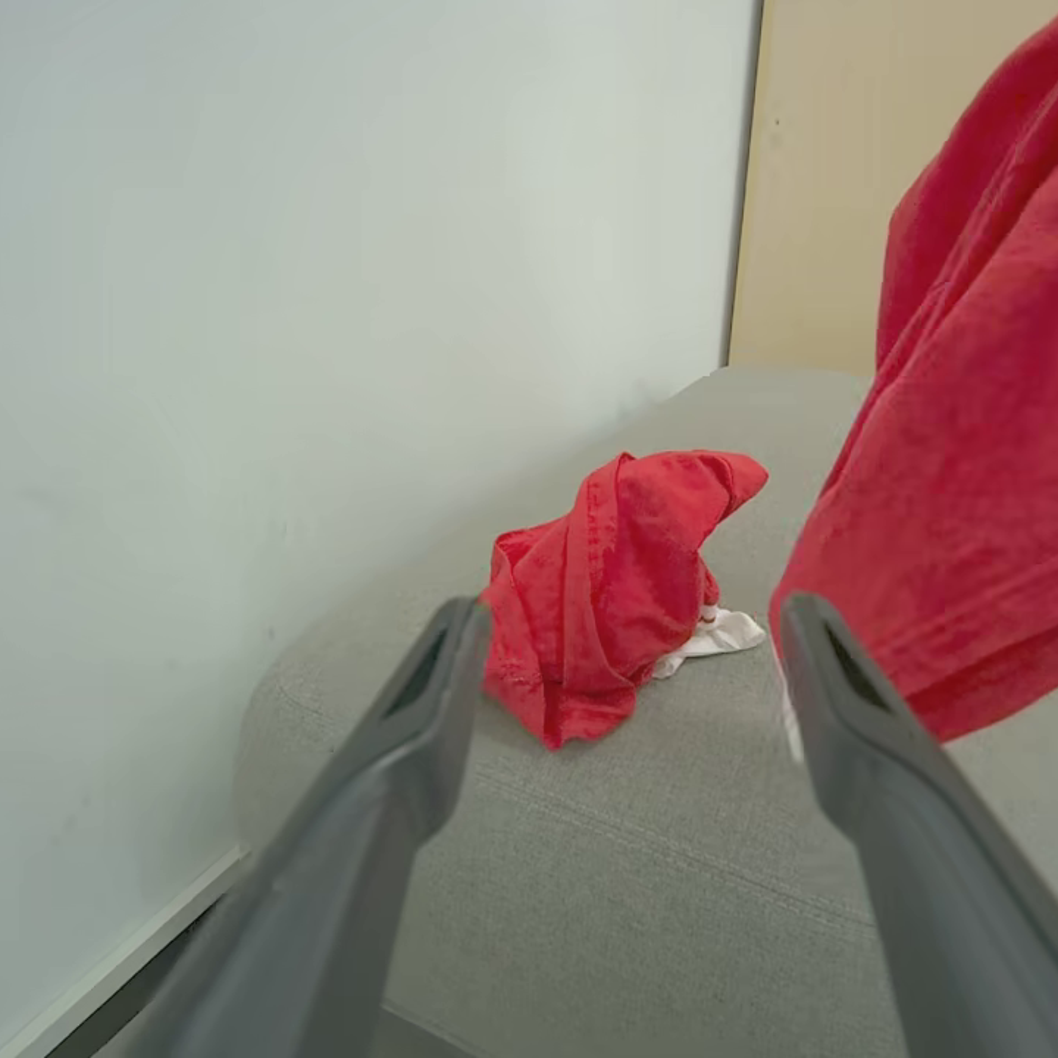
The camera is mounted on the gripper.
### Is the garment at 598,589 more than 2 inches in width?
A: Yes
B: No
A: Yes

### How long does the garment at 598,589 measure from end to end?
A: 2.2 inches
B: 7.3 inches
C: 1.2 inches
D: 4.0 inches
B: 7.3 inches

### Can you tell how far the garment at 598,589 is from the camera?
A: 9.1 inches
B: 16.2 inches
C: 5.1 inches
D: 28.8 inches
B: 16.2 inches

